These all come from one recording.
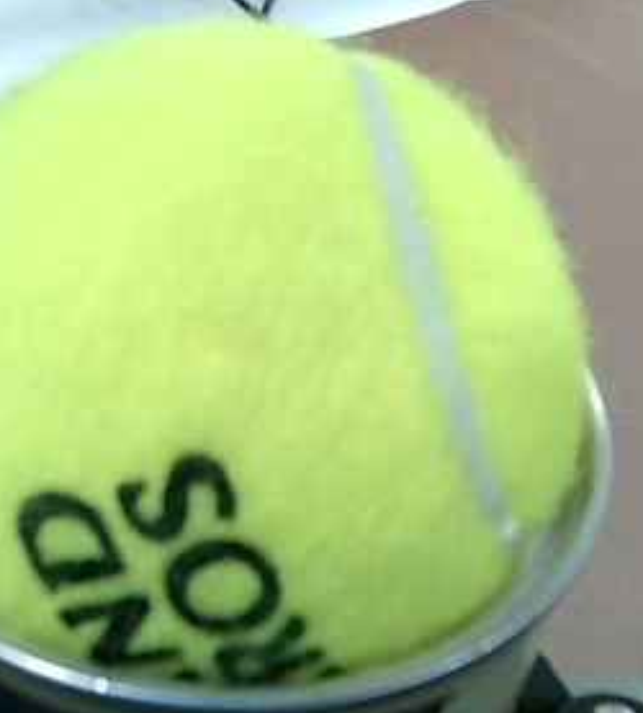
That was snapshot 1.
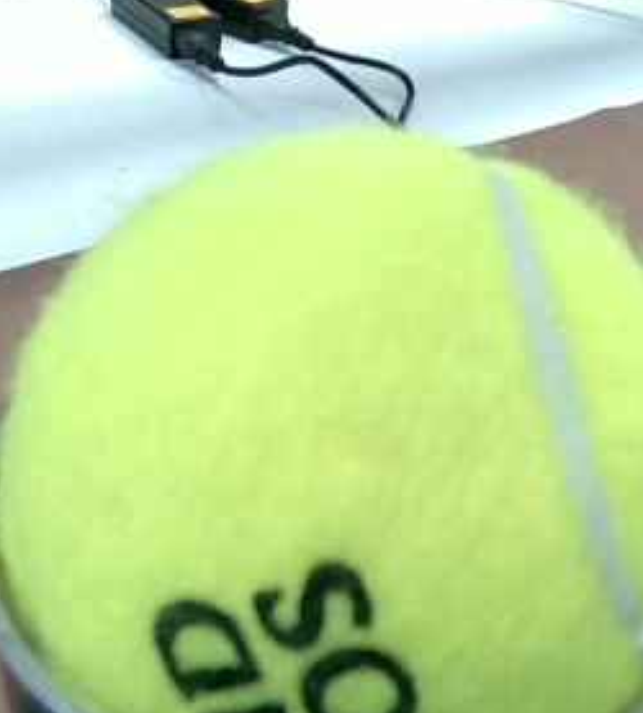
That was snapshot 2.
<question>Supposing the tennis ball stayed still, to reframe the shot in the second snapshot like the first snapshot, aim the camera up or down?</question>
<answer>Down.</answer>
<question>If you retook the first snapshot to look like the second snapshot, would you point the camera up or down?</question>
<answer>Up.</answer>
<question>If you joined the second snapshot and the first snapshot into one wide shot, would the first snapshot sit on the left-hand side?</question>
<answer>No.</answer>
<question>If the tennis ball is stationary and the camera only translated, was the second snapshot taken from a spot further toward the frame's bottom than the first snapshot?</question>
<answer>No.</answer>
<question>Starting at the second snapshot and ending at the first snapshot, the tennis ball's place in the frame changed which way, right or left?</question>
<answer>Left.</answer>
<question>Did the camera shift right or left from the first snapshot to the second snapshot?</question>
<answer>Left.</answer>
